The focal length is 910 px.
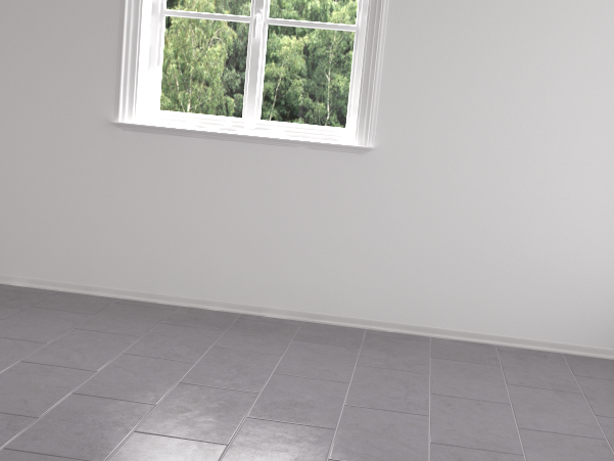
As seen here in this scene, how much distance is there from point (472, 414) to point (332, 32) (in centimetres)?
201

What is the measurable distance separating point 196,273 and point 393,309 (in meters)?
0.96

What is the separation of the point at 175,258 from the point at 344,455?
6.16 ft

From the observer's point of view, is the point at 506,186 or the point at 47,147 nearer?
the point at 506,186

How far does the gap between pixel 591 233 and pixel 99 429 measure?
2409 mm

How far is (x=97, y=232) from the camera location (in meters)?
4.42

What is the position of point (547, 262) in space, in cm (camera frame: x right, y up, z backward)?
(110, -14, -414)

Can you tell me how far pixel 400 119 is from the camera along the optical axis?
415 centimetres

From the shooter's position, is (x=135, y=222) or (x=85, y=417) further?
(x=135, y=222)

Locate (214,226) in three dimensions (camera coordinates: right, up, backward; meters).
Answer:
(-0.45, 0.02, -4.34)

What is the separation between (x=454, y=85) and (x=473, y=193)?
0.50 m

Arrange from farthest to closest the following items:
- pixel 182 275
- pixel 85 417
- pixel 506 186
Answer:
1. pixel 182 275
2. pixel 506 186
3. pixel 85 417

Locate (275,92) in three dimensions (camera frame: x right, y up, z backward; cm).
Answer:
(-15, 67, -442)

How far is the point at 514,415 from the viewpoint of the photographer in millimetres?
3271

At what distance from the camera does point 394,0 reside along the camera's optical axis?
4.08 m

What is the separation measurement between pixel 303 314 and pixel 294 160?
2.40 feet

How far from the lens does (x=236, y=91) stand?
4447 millimetres

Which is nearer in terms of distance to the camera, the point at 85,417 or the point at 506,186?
the point at 85,417

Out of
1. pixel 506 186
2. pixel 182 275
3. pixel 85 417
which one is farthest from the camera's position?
pixel 182 275

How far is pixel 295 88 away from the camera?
440 cm

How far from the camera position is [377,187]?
4.21 m

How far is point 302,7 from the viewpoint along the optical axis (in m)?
4.34

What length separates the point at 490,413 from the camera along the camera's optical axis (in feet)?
10.7
